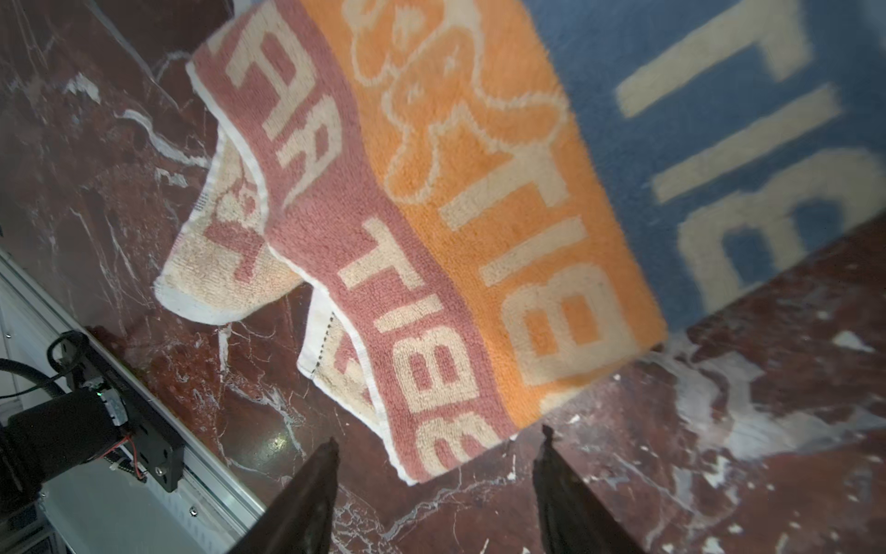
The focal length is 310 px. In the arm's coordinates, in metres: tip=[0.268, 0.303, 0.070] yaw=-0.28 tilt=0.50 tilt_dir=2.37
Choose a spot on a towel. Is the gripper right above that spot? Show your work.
Towel: pixel (533, 176)
Where the gripper would land: (477, 375)
Gap right in the picture ≈ 0.019 m
Gap up in the picture ≈ 0.078 m
Picture right, in the arm's axes = (cos(yaw), sin(yaw)) = (cos(-0.28), sin(-0.28)) = (0.961, -0.276)
Picture up, in the arm's axes = (-sin(yaw), cos(yaw)) = (0.276, 0.961)
Move = gap right × picture right + gap up × picture up = 0.019 × (0.961, -0.276) + 0.078 × (0.276, 0.961) = (0.040, 0.070) m
Goal = tip + move = (0.268, 0.303) + (0.040, 0.070) = (0.308, 0.373) m
Distance to move = √(0.040² + 0.070²) = 0.081 m
Lined up (within 0.02 m)? 0.081 ≥ 0.02, so no
